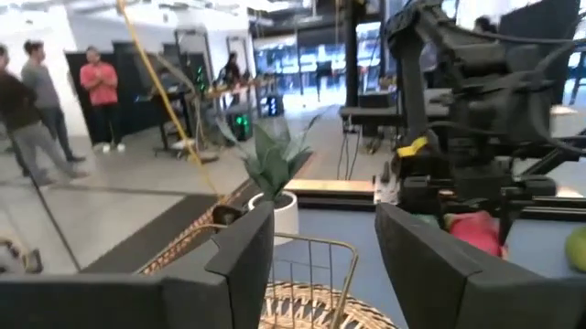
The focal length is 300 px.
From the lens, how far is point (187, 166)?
4126 millimetres

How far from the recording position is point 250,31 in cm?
524.7

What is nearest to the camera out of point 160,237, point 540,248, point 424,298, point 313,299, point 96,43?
point 424,298

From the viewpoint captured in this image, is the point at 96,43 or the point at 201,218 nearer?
the point at 201,218

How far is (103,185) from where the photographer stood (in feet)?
12.282

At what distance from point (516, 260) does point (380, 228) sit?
49.3 centimetres

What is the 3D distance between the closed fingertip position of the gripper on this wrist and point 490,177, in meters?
0.368

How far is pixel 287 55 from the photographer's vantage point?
525.7 cm

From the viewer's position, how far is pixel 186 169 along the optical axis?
399.3cm

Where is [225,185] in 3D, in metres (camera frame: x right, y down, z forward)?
(-0.783, 0.200, 3.328)

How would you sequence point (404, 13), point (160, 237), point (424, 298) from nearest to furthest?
point (424, 298) < point (404, 13) < point (160, 237)

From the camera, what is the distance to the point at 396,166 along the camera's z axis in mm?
616

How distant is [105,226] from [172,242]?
0.924m

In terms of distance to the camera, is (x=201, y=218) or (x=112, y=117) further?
(x=112, y=117)

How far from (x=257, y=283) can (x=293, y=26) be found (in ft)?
18.626

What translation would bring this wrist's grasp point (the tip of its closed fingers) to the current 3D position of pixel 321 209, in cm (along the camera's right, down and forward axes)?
(5.0, 7.8, 56.6)

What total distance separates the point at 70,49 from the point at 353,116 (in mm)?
5202

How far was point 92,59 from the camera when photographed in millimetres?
4342

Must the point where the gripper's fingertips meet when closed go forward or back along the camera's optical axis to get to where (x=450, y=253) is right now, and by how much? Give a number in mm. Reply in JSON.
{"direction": "back", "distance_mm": 43}

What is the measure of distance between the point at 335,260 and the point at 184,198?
9.448ft

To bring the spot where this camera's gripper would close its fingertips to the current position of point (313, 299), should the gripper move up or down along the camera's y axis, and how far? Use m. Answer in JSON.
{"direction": "down", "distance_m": 0.167}

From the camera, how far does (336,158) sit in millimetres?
3712

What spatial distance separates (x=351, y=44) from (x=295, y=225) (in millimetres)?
856

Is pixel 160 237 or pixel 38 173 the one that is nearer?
pixel 160 237

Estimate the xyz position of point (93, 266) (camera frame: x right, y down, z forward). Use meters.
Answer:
(-1.447, 0.713, 2.103)

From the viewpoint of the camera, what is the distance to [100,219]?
282.3cm

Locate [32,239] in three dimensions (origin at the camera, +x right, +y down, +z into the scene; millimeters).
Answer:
(-2305, 638, 2566)
